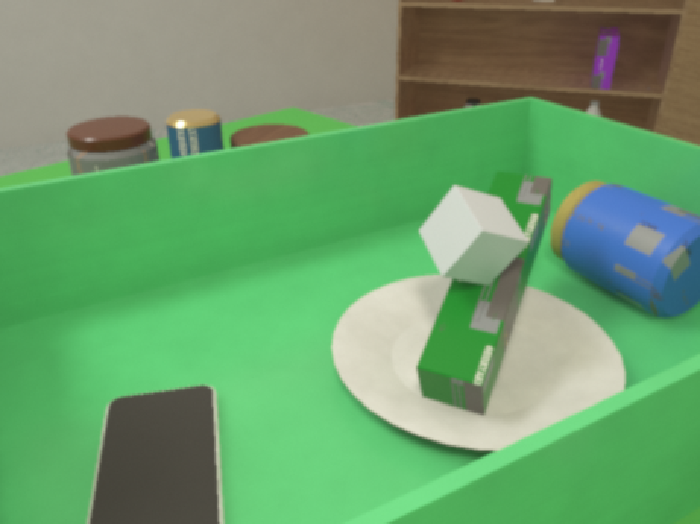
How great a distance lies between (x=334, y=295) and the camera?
550 mm

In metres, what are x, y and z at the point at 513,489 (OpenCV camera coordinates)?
(0.063, 0.088, 0.237)

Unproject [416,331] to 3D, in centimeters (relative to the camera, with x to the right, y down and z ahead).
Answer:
(5.4, 5.6, 49.4)

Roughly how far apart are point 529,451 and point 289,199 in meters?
0.404

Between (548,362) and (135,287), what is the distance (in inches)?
14.11

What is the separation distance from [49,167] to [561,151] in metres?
0.681

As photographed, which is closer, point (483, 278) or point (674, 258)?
point (483, 278)

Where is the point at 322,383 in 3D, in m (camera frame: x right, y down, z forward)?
(-0.020, 0.088, 0.444)

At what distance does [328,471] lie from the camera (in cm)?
37.3

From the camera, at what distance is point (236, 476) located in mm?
369

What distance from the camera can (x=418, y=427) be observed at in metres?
0.383

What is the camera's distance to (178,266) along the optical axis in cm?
56.3

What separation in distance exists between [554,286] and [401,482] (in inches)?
10.81

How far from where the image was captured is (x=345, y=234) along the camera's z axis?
64.4cm

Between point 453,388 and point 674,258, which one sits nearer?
point 453,388

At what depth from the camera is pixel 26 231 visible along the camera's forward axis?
1.585ft

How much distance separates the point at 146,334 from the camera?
49.7cm

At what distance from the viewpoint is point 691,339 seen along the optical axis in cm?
49.1

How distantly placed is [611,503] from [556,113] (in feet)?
1.571

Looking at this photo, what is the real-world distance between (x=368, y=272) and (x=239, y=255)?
0.414ft
